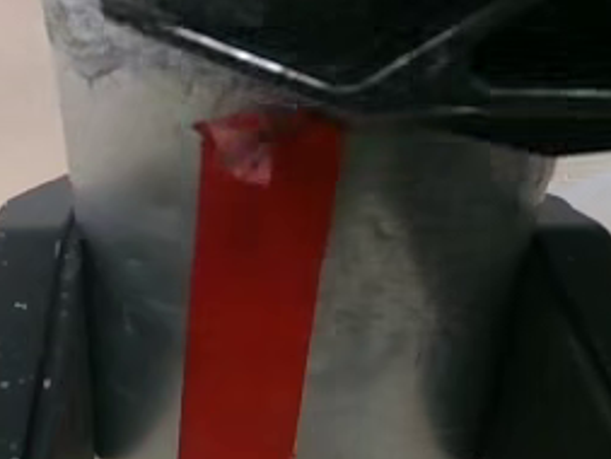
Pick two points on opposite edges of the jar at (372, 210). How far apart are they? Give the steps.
Physical size ≈ 3.6 cm
Edge pixels: (81, 228), (537, 200)
Size in pixels = √((537 − 81)² + (228 − 200)²) = 457 px
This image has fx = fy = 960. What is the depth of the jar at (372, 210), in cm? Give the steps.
Distance from the camera = focal length × physical size / size in pixels = 960 × 3.6 / 457 = 7.6 cm
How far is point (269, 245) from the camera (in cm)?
6.8
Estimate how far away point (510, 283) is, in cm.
7.7
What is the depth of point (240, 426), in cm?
7.6
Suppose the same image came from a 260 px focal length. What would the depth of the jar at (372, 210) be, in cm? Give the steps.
Distance from the camera = focal length × physical size / size in pixels = 260 × 3.6 / 457 = 2.0 cm
